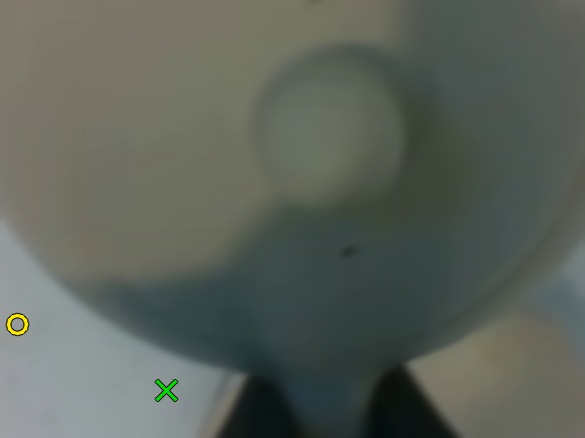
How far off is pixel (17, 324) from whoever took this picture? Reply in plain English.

Around 20.2 centimeters.

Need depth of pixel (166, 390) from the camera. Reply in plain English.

It's roughly 22.0 centimeters from the lens.

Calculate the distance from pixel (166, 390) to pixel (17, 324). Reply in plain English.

That's roughly 4.2 centimeters.

